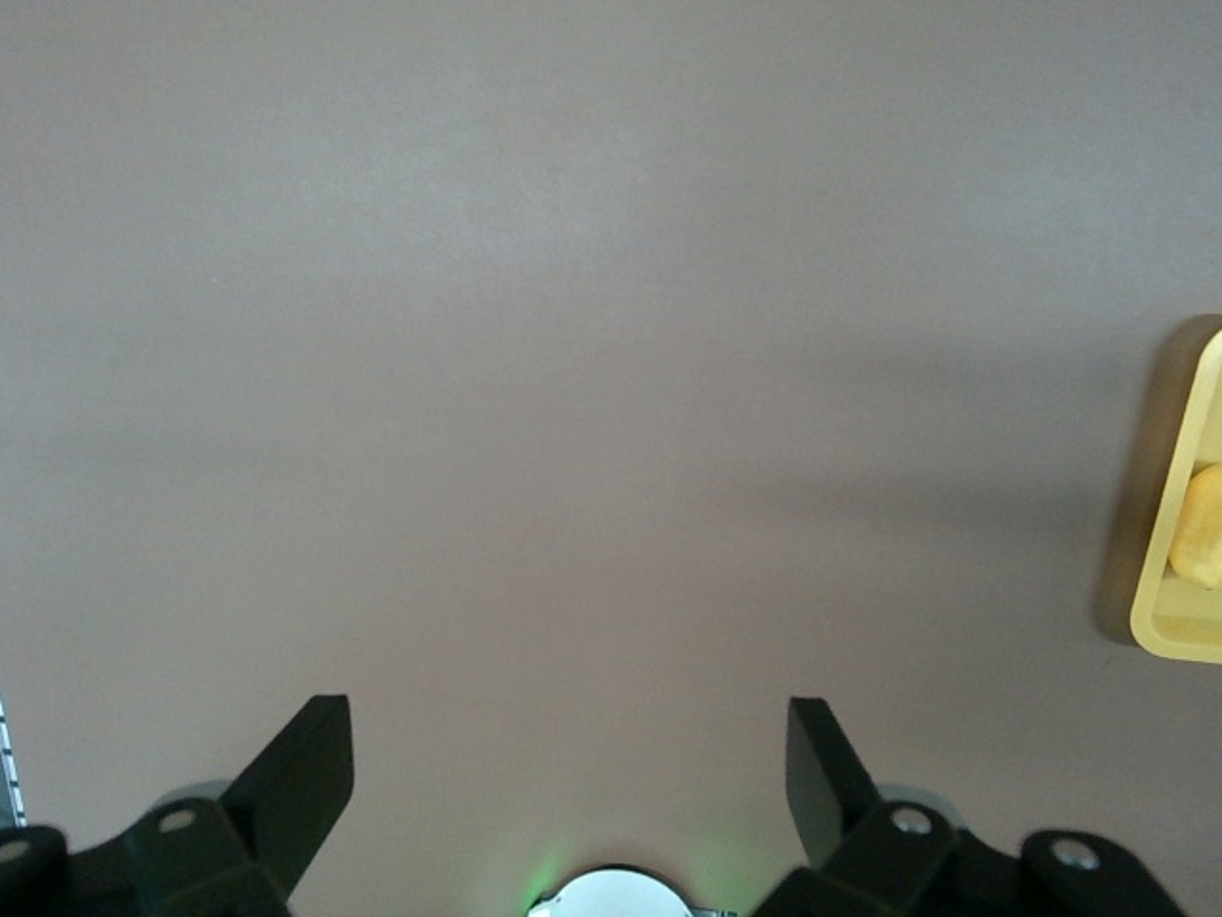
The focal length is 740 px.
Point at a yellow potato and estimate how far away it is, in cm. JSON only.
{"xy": [1190, 558], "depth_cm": 54.1}
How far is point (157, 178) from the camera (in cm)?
57.8
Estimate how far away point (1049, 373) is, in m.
0.540
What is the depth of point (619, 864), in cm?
69.4
